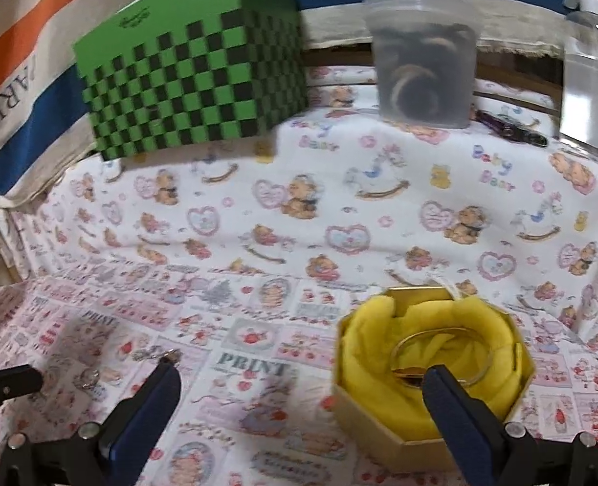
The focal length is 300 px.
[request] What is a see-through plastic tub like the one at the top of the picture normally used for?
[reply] Storing small items
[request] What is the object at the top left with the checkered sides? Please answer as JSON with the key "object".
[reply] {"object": "green and black checkered box"}
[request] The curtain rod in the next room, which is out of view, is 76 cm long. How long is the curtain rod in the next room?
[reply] 76 cm
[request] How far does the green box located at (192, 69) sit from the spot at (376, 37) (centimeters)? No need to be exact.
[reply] About 14 cm.
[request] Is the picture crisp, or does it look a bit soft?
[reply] The picture looks a bit soft, with fine details slightly blurred.
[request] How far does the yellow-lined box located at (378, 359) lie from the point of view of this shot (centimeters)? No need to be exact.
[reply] The depth is 18 cm.
